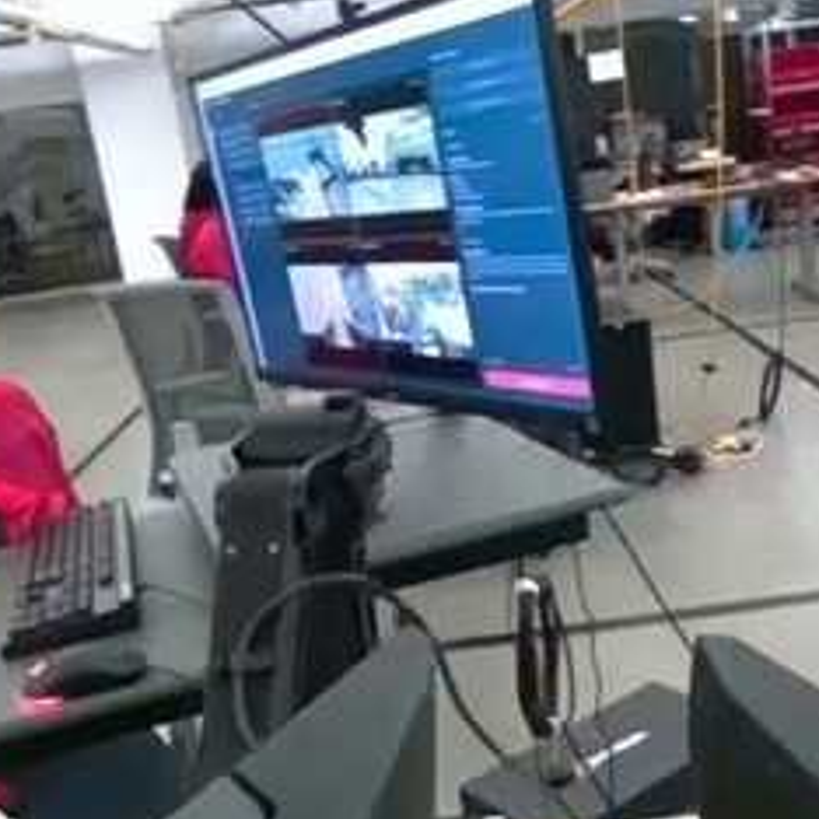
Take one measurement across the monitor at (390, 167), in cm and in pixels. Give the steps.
Physical size ≈ 40.6 cm
Endpoints: (367, 21), (428, 405)
Size in pixels = √((428 − 367)² + (405 − 21)²) = 389 px
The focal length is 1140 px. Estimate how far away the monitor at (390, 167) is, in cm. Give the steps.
Depth = focal length × physical size ÷ size in pixels = 1140 × 40.6 ÷ 389 = 119.0 cm
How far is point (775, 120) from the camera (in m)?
5.690
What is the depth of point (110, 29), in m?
5.163
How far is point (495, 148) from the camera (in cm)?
106.5
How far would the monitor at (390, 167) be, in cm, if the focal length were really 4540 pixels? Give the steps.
Depth = focal length × physical size ÷ size in pixels = 4540 × 40.6 ÷ 389 = 473.8 cm
